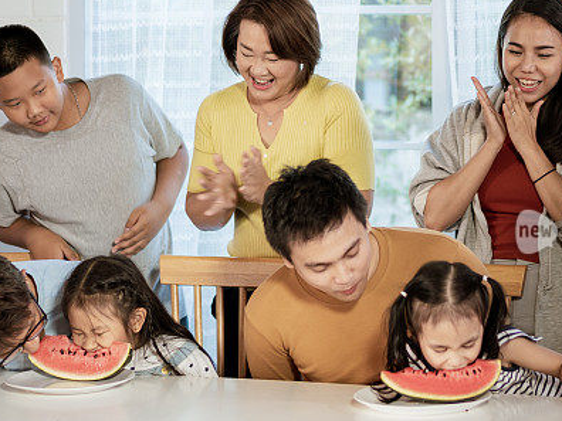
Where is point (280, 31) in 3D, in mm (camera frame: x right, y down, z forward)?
(-2, -419, 2735)

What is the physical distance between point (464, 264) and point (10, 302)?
945mm

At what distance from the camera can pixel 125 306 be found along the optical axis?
8.25ft

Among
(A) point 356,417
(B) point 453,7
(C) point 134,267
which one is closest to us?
(A) point 356,417

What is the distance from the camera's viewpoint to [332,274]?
2.26 m

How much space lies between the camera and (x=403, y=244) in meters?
2.49

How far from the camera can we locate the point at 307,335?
2.47 m

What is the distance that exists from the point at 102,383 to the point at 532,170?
1108 mm

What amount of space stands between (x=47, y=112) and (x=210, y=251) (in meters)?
1.03

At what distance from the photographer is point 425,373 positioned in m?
2.18

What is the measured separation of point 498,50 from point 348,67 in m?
0.88

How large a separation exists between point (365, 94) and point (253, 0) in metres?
1.14

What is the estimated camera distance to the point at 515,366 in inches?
90.7

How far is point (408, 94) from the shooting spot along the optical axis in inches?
150

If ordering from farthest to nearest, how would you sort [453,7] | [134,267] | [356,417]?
1. [453,7]
2. [134,267]
3. [356,417]

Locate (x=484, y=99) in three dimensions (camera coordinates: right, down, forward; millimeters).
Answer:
(491, -267, 2818)

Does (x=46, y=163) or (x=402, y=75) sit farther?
(x=402, y=75)

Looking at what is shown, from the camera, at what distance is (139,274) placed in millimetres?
2603

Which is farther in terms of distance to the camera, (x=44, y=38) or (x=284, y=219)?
(x=44, y=38)

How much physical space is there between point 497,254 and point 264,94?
68 centimetres

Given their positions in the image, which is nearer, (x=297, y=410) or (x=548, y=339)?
(x=297, y=410)

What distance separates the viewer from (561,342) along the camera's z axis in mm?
2748

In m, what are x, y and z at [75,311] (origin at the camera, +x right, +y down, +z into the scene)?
(-0.45, 0.22, 2.52)
